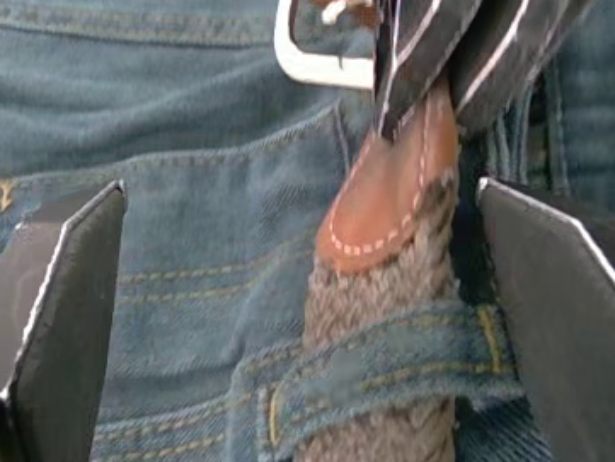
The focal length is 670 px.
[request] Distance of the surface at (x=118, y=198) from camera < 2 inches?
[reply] No
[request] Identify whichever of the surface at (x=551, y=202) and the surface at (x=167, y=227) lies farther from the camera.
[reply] The surface at (x=167, y=227)
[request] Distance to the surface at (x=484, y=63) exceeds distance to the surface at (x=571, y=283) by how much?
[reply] Roughly 1.3 inches
